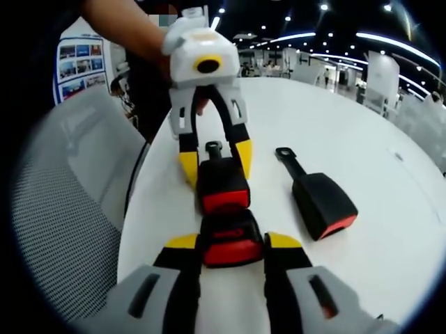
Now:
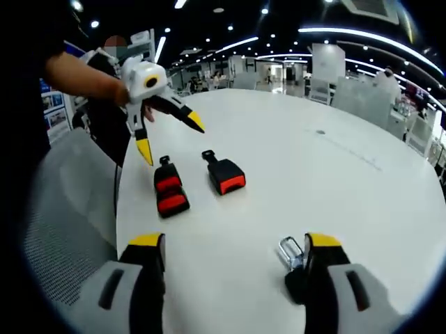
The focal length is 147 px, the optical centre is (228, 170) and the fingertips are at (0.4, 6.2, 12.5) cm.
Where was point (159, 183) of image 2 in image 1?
[207, 195]
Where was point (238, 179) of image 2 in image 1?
[350, 220]
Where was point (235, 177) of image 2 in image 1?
[348, 216]
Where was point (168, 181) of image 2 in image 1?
[225, 197]
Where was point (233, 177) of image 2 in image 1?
[345, 215]
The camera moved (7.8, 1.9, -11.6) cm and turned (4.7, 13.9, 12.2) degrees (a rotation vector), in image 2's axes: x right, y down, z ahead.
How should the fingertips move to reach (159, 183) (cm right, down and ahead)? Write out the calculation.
Match in image 1: (207, 195)
Lens distortion: small
With the camera's turn undone = (207, 195) rotated by (-4.7, -13.9, -12.2) degrees = (176, 218)
Disparity in y = 218 - 183 = 35 px
Pixels from centre = 218 - 170 = 48 px
Depth = (focal length · move down - pixels from centre · move ahead) / disparity = (147 · 1.9 - 48 · (-11.6)) / 35 = (279.3 - (-556.8)) / 35 = 836.1 / 35 = 23.9 cm
Right of the camera ≈ -12.1 cm
Down from the camera ≈ 2.3 cm
From the fingertips = (right, down, depth) - fingertips = (-12.1, 2.3, 23.9) - (0.4, 6.2, 12.5) = (-12.5, -3.9, 11.4) cm
Between the fingers? no
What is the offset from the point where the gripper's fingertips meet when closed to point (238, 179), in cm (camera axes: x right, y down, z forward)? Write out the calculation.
Match in image 1: (350, 220)
Lens distortion: too large to triangulate
Depth by eye ≈ 23.8 cm
Right of the camera = (x - centre x) · depth / focal length = (238 - 228) · 23.8 / 147 = 1.6 cm
Down from the camera = (y - centre y) · depth / focal length = (179 - 170) · 23.8 / 147 = 1.5 cm
From the fingertips = (right, down, depth) - fingertips = (1.6, 1.5, 23.8) - (0.4, 6.2, 12.5) = (1.2, -4.7, 11.3) cm
Between the fingers? no
